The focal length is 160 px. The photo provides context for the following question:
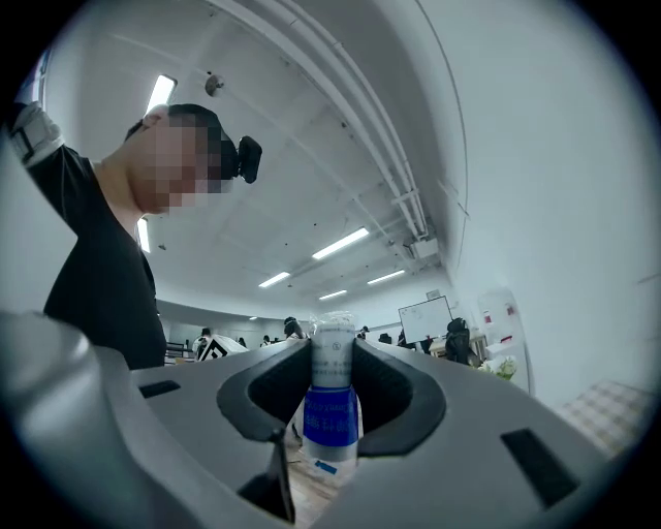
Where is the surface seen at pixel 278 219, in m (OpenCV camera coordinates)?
(-1.176, -0.982, 3.291)

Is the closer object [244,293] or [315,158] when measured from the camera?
[315,158]

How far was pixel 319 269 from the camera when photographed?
198.71 inches

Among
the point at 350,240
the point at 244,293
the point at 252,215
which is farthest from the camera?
the point at 244,293

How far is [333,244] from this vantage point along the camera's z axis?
283.1cm

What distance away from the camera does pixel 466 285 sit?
2497 millimetres

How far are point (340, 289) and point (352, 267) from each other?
1182 mm

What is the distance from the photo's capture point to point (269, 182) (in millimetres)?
2512

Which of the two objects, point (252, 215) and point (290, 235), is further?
point (290, 235)

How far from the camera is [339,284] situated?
5.92 metres

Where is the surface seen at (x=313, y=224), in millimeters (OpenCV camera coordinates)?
(-414, -902, 3519)

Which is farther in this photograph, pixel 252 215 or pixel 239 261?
pixel 239 261

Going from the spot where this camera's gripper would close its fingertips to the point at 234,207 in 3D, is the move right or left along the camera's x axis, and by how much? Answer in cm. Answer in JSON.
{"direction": "left", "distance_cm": 199.9}

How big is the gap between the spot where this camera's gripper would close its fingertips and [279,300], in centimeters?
619.9

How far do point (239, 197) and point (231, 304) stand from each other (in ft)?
11.55

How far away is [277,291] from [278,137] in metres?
5.22

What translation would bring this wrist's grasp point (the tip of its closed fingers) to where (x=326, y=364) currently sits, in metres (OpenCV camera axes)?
(0.004, 0.015, -0.012)

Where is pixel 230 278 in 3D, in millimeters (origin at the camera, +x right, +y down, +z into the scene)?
(-3545, 516, 4941)

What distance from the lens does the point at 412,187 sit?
1743mm

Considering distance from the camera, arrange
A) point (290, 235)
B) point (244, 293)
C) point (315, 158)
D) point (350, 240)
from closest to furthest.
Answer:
point (315, 158) → point (350, 240) → point (290, 235) → point (244, 293)

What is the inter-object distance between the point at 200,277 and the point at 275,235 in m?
3.04

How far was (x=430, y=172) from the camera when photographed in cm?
189.0

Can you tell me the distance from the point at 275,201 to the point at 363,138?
2.21 metres

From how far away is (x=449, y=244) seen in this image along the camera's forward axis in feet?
9.12

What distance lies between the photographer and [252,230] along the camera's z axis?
3.49m

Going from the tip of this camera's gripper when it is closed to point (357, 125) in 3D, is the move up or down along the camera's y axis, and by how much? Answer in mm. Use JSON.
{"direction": "up", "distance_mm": 1253}

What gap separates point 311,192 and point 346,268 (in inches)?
114.43
